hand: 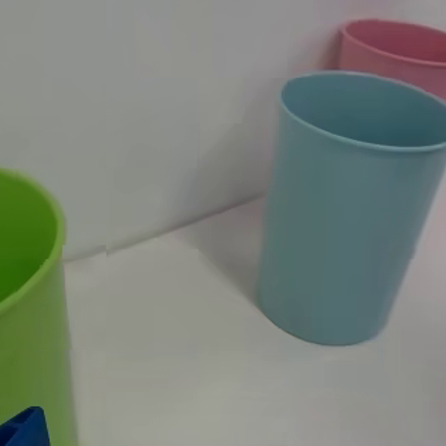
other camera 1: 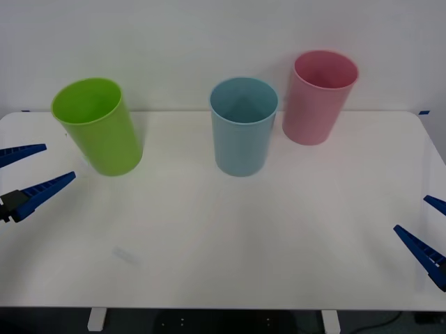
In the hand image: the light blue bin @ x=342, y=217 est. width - 14 cm
